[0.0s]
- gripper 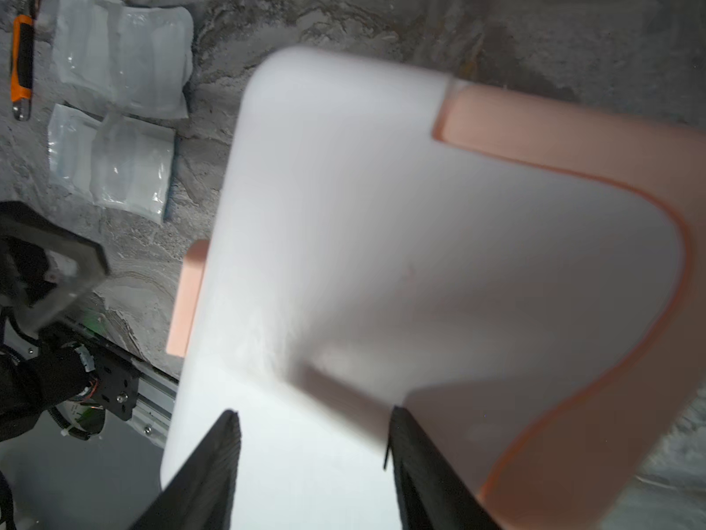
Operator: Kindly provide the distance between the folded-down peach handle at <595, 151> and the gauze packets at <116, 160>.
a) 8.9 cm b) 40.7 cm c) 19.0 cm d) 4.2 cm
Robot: b) 40.7 cm
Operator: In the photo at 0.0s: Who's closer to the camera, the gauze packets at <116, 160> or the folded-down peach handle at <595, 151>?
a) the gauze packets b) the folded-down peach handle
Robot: b) the folded-down peach handle
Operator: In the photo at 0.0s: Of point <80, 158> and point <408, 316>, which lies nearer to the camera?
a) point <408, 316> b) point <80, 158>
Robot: a) point <408, 316>
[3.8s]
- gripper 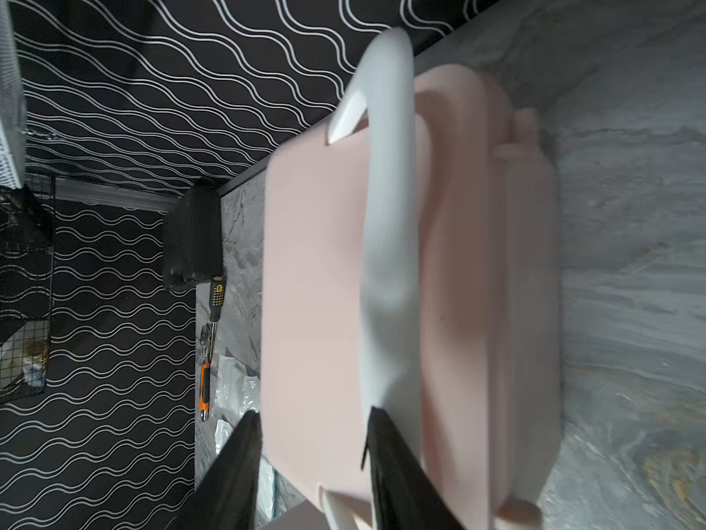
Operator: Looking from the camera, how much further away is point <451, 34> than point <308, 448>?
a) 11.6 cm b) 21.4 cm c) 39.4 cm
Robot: a) 11.6 cm
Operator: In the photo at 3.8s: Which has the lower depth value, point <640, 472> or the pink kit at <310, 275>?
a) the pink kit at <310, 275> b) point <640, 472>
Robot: a) the pink kit at <310, 275>
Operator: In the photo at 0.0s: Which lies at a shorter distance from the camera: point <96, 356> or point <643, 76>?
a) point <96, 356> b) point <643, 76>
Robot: b) point <643, 76>
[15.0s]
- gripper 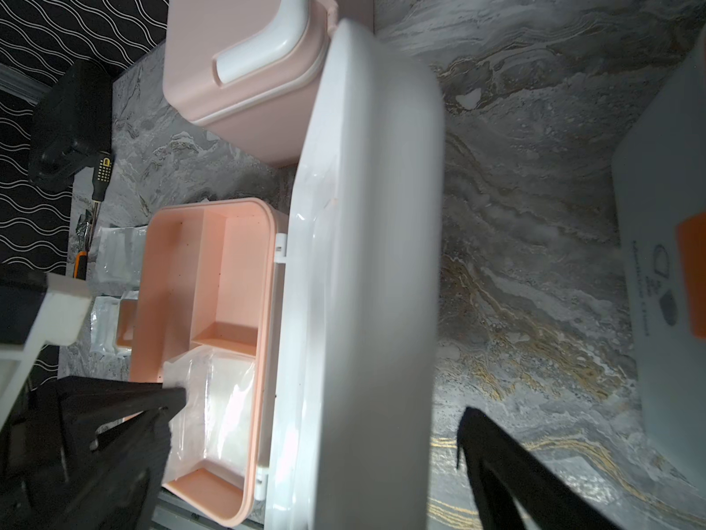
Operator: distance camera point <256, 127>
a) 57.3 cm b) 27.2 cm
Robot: b) 27.2 cm
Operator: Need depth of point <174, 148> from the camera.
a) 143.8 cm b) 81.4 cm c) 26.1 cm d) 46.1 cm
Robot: d) 46.1 cm
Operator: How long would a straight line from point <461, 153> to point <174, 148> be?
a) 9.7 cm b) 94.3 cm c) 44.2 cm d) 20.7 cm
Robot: c) 44.2 cm
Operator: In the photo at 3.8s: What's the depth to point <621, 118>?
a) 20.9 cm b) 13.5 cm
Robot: a) 20.9 cm
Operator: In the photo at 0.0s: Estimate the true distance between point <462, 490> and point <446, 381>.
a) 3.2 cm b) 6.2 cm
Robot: a) 3.2 cm
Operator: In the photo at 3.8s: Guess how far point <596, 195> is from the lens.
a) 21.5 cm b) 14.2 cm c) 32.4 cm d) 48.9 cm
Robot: a) 21.5 cm
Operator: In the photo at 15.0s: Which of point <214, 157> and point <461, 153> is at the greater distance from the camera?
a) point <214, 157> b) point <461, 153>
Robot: a) point <214, 157>
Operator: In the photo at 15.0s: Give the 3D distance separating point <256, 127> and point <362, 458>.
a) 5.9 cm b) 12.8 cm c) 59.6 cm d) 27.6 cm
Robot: d) 27.6 cm
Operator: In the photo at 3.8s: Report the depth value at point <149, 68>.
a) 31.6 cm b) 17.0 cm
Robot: a) 31.6 cm
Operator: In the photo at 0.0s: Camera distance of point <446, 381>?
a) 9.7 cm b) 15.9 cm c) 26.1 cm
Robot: a) 9.7 cm
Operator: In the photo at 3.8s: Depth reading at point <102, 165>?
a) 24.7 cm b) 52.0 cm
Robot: b) 52.0 cm
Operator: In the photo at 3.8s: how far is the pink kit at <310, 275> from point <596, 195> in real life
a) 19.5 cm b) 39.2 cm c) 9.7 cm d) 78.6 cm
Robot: a) 19.5 cm
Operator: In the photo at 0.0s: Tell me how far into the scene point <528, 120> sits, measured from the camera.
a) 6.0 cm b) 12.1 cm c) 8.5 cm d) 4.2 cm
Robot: c) 8.5 cm
